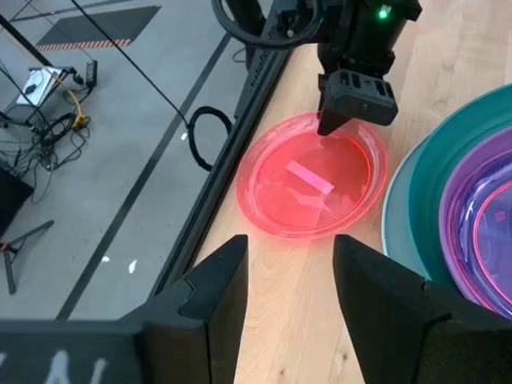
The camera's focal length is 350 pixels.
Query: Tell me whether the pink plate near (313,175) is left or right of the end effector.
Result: The pink plate near (313,175) lies to the gripper's right.
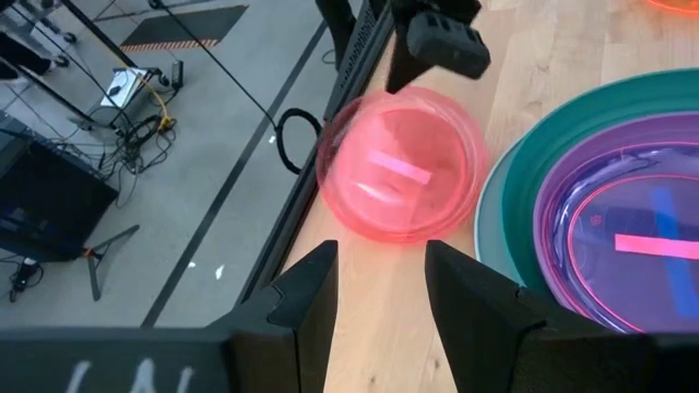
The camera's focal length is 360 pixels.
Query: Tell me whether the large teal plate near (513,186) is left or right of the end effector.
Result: The large teal plate near (513,186) lies to the gripper's right.
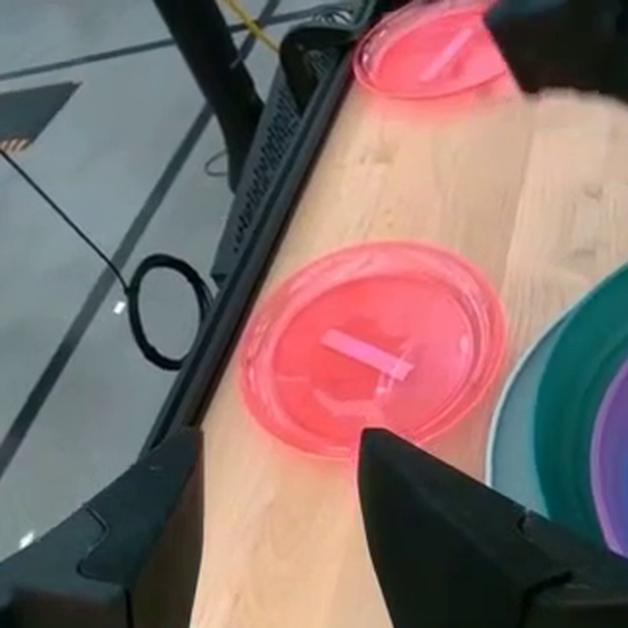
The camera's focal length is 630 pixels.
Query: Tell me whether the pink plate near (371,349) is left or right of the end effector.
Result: The pink plate near (371,349) lies to the gripper's right.
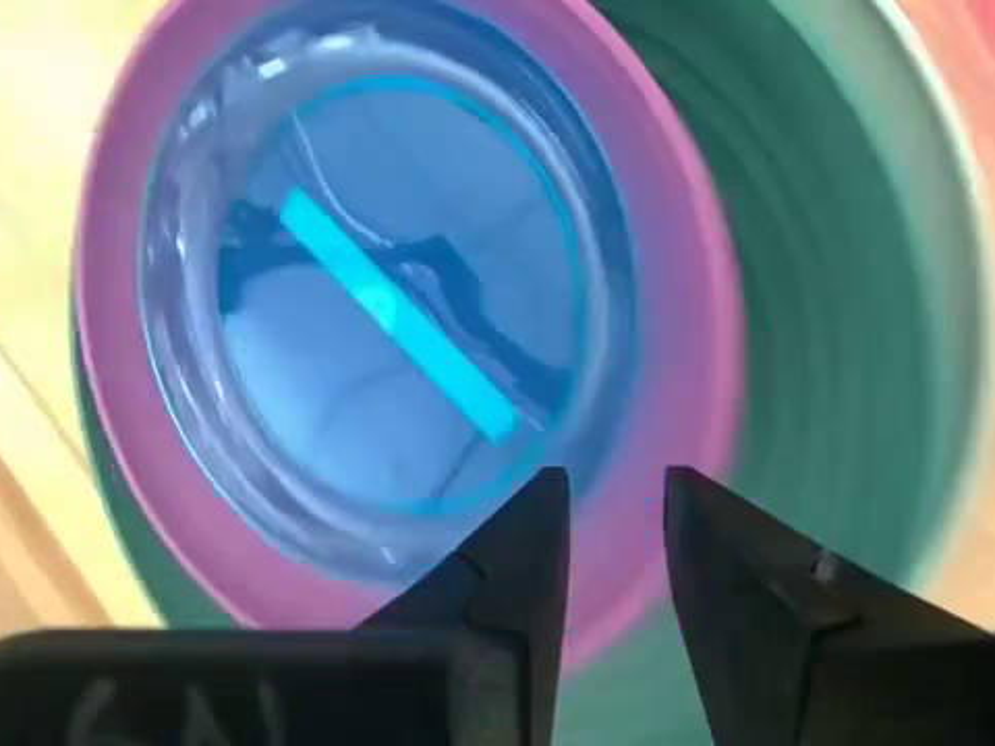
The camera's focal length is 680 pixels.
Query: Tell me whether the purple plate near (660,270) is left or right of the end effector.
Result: The purple plate near (660,270) lies to the gripper's right.
